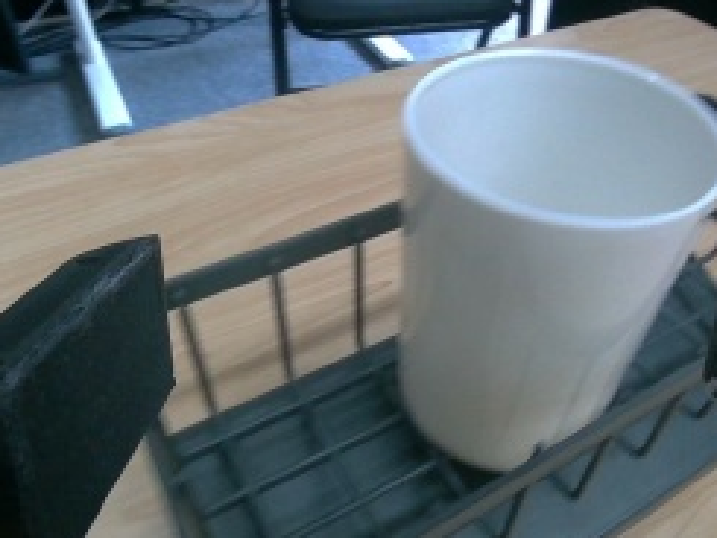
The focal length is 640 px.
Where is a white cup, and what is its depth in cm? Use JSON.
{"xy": [572, 153], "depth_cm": 17.9}
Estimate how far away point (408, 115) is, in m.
0.143
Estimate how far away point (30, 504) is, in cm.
6.3
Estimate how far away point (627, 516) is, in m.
0.212
